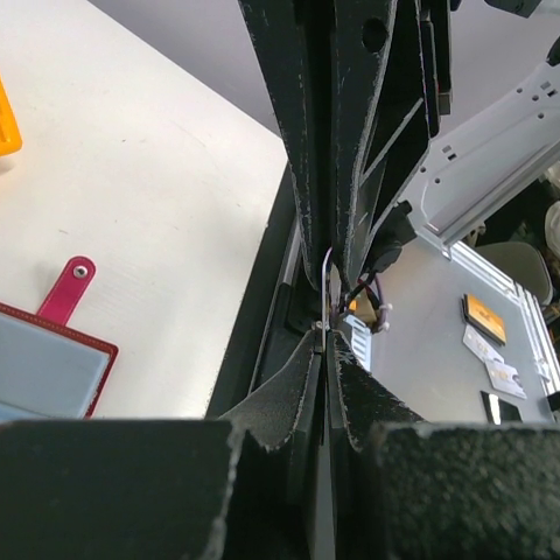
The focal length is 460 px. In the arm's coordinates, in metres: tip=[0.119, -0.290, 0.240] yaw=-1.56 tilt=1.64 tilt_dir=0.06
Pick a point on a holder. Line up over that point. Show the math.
Holder: pixel (22, 357)
Spot straight below the gripper: (100, 522)
Offset right in the picture ≈ -0.083 m
Offset up in the picture ≈ 0.086 m
Picture right, in the arm's axes = (cos(yaw), sin(yaw)) = (cos(-1.56), sin(-1.56)) = (0.011, -1.000)
Picture up, in the arm's axes = (-sin(yaw), cos(yaw)) = (1.000, 0.011)
Move = offset right · picture right + offset up · picture up = -0.083 · (0.011, -1.000) + 0.086 · (1.000, 0.011) = (0.085, 0.084) m
Goal = tip + move = (0.119, -0.290) + (0.085, 0.084) = (0.204, -0.206) m
Distance to move = √(0.085² + 0.084²) = 0.120 m
Lined up already (within 0.02 m)? 0.120 ≥ 0.02, so no
